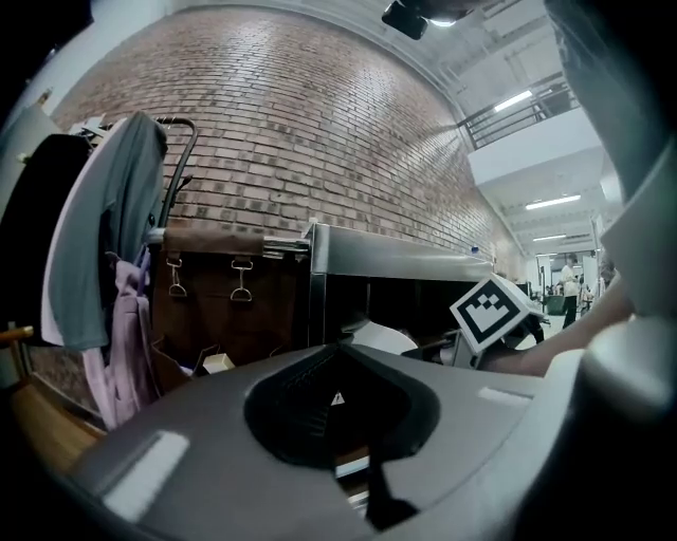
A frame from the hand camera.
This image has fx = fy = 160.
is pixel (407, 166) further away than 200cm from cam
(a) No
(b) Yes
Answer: a
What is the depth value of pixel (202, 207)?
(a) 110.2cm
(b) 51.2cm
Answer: b
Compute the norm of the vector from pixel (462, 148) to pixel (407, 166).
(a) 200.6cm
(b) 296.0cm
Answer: a
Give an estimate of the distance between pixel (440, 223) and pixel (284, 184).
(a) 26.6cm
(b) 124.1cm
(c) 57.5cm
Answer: b
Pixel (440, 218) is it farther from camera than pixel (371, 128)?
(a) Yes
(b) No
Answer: a
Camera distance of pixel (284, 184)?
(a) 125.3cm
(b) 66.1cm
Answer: b
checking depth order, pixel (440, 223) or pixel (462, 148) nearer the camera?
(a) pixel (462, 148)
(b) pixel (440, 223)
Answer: b
